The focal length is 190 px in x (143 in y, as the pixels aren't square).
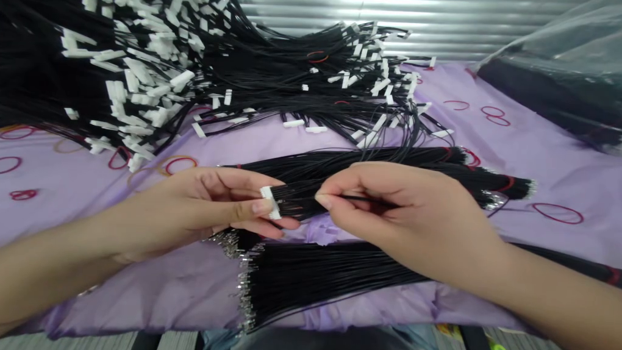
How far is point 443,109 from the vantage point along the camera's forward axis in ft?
1.126

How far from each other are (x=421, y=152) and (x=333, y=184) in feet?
0.489

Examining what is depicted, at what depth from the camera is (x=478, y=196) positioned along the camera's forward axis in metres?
0.217

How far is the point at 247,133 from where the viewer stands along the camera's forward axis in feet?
0.899

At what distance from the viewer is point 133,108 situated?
0.234 metres

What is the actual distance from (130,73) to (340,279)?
1.200 feet

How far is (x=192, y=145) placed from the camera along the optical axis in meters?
0.250

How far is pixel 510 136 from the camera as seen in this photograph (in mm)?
302

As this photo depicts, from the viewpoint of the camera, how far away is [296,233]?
0.190 m

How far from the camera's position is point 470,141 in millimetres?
300

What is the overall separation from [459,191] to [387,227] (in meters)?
0.042

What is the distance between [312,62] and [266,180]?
331 mm

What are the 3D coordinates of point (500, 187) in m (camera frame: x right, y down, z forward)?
(0.194, 0.018, 0.214)

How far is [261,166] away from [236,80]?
22.1 centimetres

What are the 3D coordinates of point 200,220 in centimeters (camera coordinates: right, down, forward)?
(-6.5, 3.6, 10.8)

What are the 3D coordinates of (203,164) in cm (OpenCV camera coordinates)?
(-13.7, -1.8, 23.3)

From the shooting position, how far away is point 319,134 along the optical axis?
0.286 meters
